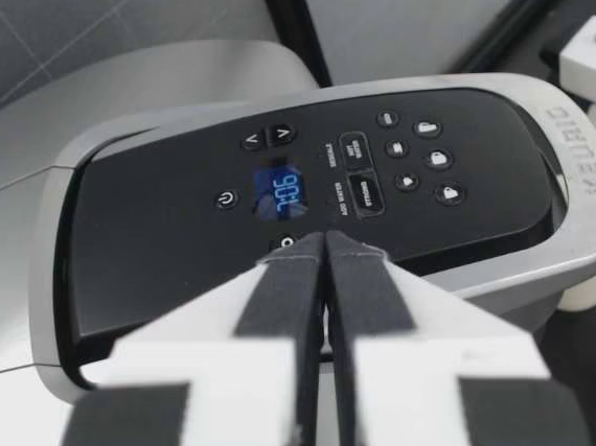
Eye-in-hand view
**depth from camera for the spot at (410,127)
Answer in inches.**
9.8 inches

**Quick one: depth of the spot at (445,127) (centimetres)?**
24.7 centimetres

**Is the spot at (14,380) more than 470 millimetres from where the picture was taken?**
no

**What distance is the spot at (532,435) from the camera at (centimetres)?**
5.4 centimetres

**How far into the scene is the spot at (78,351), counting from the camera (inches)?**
9.0 inches

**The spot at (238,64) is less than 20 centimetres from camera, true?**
no

